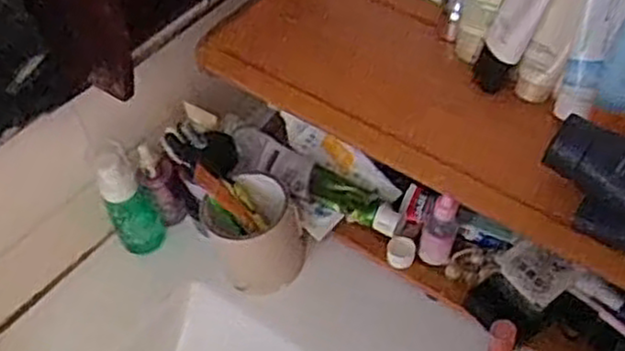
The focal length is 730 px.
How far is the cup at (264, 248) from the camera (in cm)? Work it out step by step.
Edges: (236, 176), (290, 284)
True size ~ 12.1 cm
Size in pixels = sqrt((290 - 236)**2 + (284 - 176)**2) = 121 px
Distance from the camera = focal length * true size / size in pixels = 730 * 12.1 / 121 = 73.0 cm
